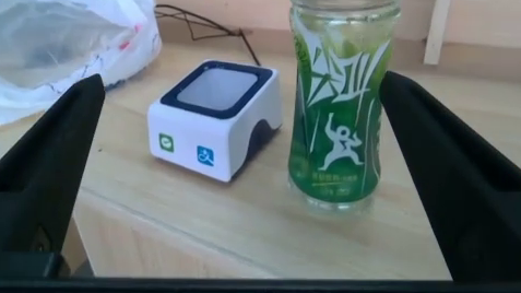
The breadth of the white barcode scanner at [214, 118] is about 13.4 centimeters.
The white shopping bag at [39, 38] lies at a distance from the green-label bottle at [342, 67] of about 61.6 centimeters.
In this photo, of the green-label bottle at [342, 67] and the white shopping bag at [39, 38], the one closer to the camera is the green-label bottle.
